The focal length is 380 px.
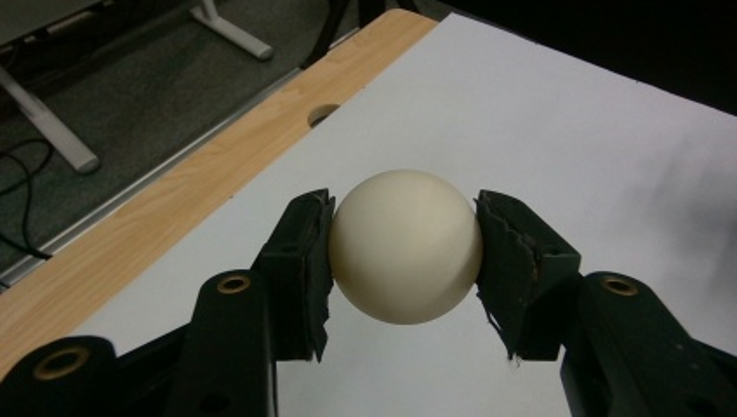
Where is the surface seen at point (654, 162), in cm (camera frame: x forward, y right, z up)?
(37.4, 28.6, 4.7)

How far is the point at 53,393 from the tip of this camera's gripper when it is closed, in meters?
0.084

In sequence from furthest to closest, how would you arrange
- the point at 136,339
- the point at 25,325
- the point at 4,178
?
the point at 4,178, the point at 25,325, the point at 136,339

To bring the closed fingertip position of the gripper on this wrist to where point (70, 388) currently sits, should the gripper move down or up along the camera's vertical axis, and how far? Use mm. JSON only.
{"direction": "down", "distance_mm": 17}

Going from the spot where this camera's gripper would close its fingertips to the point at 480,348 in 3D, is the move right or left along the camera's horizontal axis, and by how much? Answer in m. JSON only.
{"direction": "right", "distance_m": 0.074}

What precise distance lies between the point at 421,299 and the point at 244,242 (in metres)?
0.276

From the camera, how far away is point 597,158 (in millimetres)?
378

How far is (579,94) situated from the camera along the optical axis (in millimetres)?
431

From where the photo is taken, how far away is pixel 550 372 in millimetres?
270

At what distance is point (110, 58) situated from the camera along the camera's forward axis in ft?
4.924

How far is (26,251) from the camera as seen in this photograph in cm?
104.0

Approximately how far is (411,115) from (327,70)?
151mm

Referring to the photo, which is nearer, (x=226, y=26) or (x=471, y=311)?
(x=471, y=311)

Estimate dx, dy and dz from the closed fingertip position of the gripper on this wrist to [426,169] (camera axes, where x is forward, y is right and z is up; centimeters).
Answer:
(26.2, 4.8, 4.7)

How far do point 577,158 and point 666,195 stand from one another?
0.274 feet

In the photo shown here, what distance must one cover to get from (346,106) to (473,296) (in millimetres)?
248

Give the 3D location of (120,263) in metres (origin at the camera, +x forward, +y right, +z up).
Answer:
(0.348, -0.230, -0.050)

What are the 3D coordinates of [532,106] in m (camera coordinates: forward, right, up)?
(0.420, 0.183, 0.115)

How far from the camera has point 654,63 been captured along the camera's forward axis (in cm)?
57.0

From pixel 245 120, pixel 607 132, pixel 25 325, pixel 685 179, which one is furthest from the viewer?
pixel 245 120

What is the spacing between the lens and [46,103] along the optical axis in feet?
4.473

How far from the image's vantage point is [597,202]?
1.148ft

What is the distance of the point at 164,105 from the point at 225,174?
1.163 meters

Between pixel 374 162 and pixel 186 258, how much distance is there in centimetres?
19.4

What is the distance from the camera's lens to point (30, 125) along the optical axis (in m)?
1.302

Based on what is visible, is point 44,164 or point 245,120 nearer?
point 245,120

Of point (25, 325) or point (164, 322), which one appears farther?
point (25, 325)
